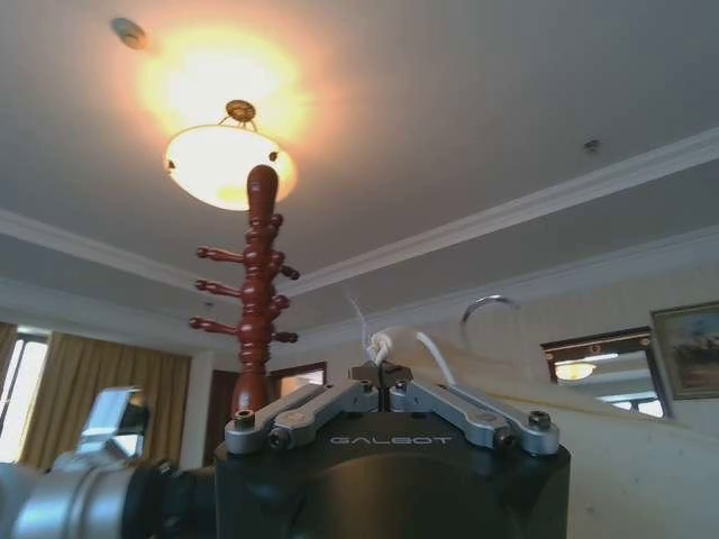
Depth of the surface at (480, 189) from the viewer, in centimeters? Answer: 275.9 cm
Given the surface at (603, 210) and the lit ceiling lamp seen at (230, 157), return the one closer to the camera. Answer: the lit ceiling lamp seen at (230, 157)
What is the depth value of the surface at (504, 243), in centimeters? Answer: 316.3 cm
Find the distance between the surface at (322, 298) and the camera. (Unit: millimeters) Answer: 4172 mm
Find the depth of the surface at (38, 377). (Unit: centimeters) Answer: 430.3 cm
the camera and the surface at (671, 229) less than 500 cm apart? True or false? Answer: true
